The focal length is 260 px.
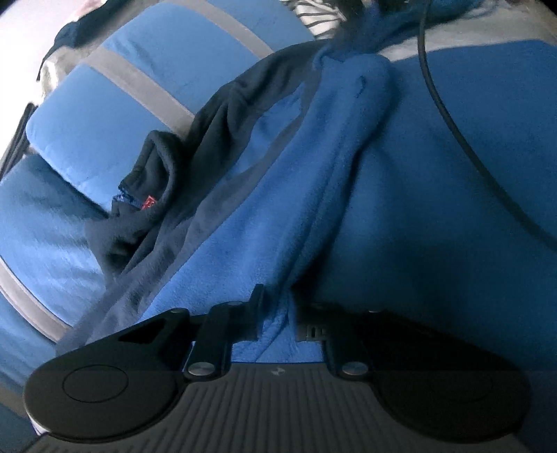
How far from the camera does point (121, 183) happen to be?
12.55 inches

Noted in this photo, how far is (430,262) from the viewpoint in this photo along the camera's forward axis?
0.371ft

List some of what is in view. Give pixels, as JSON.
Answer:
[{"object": "small red tag", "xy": [150, 202]}, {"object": "black cable", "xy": [449, 115]}]

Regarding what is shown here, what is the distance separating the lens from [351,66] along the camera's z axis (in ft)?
0.641

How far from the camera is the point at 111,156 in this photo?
1.054ft

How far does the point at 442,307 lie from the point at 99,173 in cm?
42.9

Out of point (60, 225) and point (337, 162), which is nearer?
point (337, 162)

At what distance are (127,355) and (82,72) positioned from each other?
1.605 ft

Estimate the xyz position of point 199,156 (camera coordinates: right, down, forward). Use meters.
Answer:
(-0.098, -0.096, 0.302)

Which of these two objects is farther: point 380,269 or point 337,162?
point 337,162

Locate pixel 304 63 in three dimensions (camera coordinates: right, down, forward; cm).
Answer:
(4.1, -26.9, 34.4)

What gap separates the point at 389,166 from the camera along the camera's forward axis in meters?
0.157

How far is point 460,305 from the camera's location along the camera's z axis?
9.3 centimetres

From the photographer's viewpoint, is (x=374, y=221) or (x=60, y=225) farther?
(x=60, y=225)

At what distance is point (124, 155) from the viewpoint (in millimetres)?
329

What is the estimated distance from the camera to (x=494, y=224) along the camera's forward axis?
98mm

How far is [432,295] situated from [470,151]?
0.096 metres

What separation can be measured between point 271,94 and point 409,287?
1.107 ft
